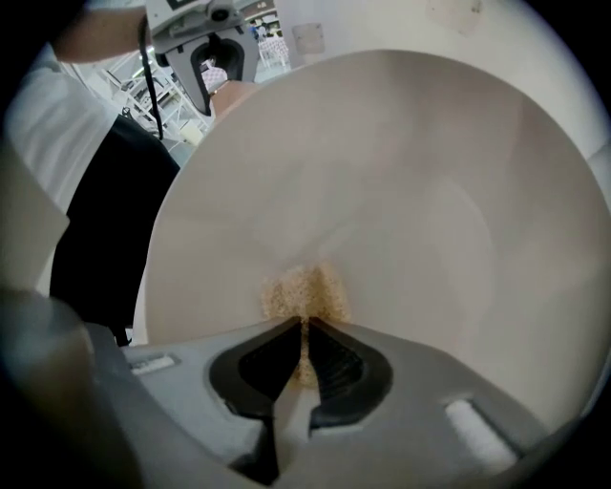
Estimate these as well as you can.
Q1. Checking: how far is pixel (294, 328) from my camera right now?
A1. 0.092 meters.

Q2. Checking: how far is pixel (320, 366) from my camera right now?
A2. 0.084 meters.

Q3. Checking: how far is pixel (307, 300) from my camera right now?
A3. 0.119 meters.

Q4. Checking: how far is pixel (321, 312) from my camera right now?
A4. 0.114 meters.

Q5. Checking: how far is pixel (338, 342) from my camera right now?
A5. 0.067 meters.

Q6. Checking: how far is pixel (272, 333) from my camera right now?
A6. 0.075 meters.

